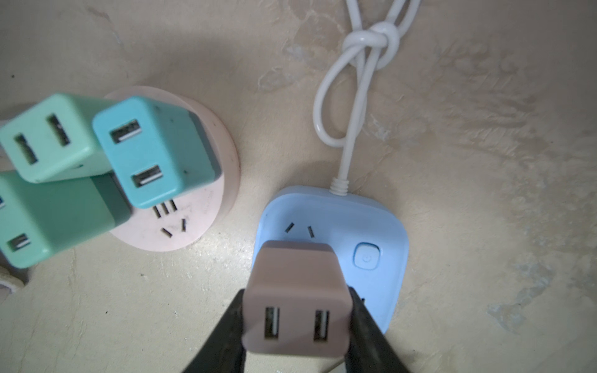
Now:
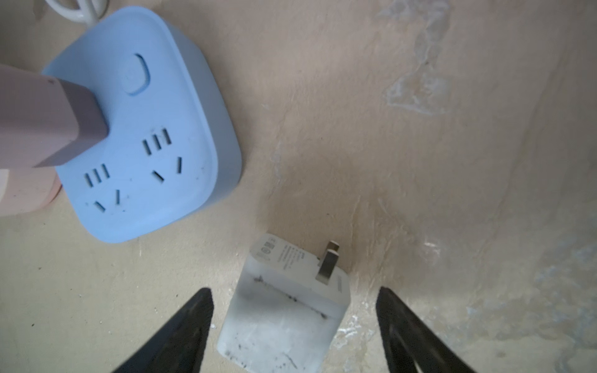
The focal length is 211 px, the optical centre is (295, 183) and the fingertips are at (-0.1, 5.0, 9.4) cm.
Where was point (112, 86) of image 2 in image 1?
[343, 250]
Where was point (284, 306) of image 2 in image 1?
out of view
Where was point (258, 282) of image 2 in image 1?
out of view
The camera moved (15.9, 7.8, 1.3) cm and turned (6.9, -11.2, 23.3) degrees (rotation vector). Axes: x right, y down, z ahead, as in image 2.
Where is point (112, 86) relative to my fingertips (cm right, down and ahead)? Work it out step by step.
Match in image 1: (343, 250)
Lens distortion: small
Without the rotation = (343, 250) rotated by (-6.9, 11.2, -23.3) degrees = (423, 248)
Shift in x = 423 - 112 = 311 px
Pixels from centre = 423 - 295 = 128 px
Depth = (focal length * move right - pixels from centre * move ahead) / shift = (211 * 15.9 - 128 * 1.3) / 311 = (3354.9 - 166.4) / 311 = 3188.5 / 311 = 10.3 cm
Right of the camera: about -9.0 cm
Down from the camera: about -4.4 cm
Offset = (right, down, depth) - fingertips = (-9.0, -4.4, 10.3) - (-0.1, 5.0, 9.4) = (-8.9, -9.4, 0.9) cm
Between the fingers? no
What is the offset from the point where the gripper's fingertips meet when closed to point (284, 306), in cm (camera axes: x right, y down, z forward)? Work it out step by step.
Match in image 1: out of view, so can't triangulate
Depth by eye: about 9.8 cm
Right of the camera: about -0.5 cm
Down from the camera: about 5.3 cm
Offset = (right, down, depth) - fingertips = (-0.5, 5.3, 9.8) - (-0.1, 5.0, 9.4) = (-0.4, 0.3, 0.4) cm
Between the fingers? yes
